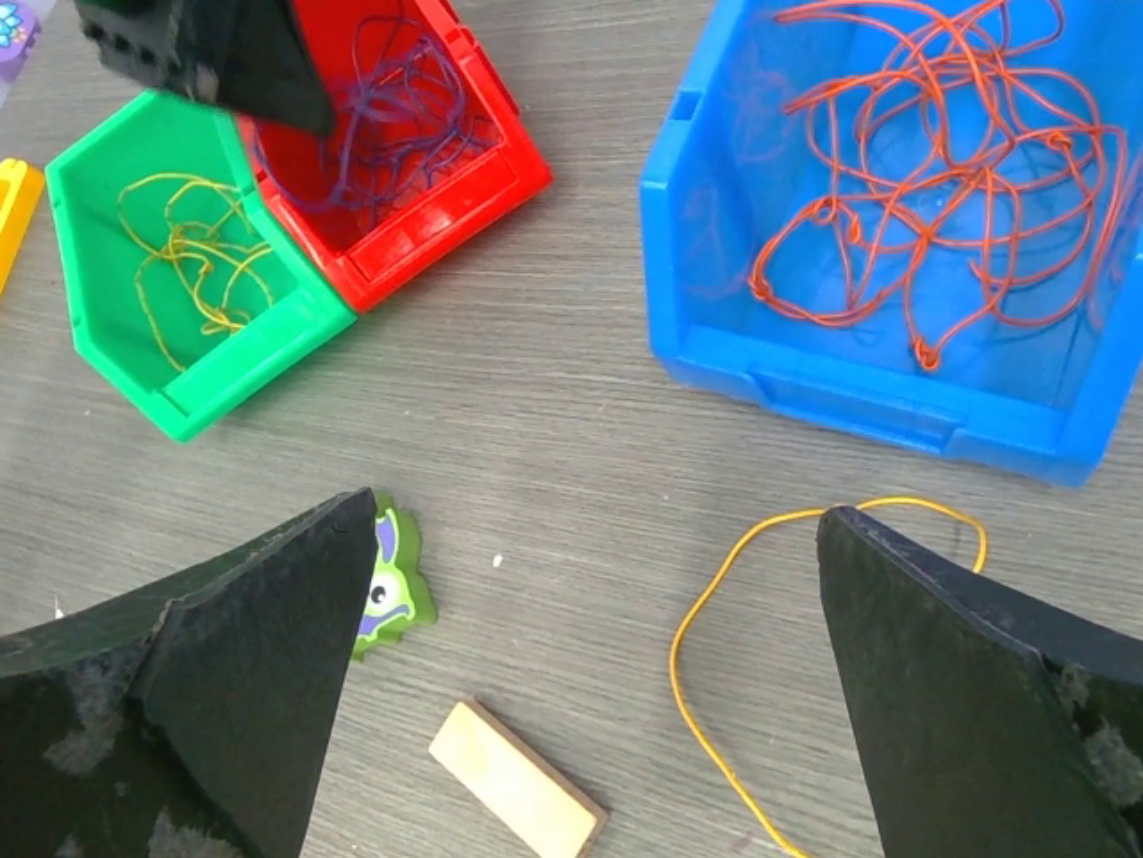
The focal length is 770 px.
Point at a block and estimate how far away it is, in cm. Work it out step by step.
Position in the image: (500, 769)
Edges: (493, 810), (538, 757)
Apparent size = √((538 − 493)² + (810 − 757)²) = 70 px
Real size ≈ 2.7 cm
Depth = focal length × real size ÷ apparent size = 770 × 2.7 ÷ 70 = 29.7 cm
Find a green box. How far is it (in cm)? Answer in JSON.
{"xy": [170, 134], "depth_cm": 44.0}
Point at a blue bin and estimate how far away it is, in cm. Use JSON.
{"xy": [1017, 406], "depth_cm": 24.0}
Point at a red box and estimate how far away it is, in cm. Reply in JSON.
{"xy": [368, 251], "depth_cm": 37.9}
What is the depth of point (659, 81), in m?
0.405
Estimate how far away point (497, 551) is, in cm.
35.0
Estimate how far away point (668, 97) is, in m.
0.399
